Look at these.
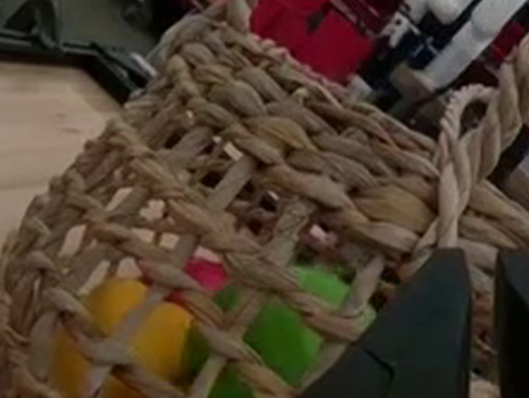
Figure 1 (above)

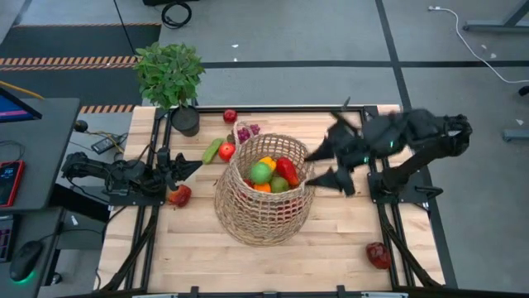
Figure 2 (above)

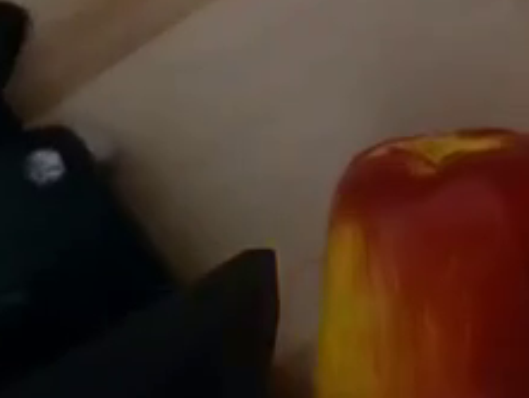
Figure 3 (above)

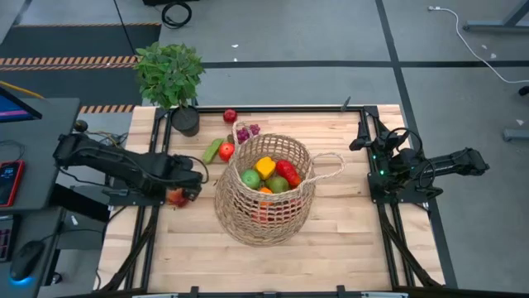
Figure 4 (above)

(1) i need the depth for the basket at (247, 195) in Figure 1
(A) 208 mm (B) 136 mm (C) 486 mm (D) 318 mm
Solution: A
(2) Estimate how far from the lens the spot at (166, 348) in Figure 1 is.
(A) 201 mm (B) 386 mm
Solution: A
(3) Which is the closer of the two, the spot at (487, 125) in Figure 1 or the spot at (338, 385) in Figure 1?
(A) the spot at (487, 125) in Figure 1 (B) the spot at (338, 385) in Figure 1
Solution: B
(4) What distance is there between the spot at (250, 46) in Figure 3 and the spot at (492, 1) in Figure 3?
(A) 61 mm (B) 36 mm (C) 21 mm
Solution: A
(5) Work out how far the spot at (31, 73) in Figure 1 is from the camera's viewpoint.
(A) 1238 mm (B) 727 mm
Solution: B
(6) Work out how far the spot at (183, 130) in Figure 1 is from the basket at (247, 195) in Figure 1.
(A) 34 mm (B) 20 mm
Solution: A
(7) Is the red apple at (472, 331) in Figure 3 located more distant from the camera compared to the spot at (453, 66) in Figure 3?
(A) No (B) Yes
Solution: A
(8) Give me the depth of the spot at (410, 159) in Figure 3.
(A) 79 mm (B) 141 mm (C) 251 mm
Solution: B
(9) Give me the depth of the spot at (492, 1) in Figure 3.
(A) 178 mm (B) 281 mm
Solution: A
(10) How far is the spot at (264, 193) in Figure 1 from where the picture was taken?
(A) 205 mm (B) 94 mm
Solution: A
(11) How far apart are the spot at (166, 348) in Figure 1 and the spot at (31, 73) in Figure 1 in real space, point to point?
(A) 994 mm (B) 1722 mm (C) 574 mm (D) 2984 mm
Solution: C
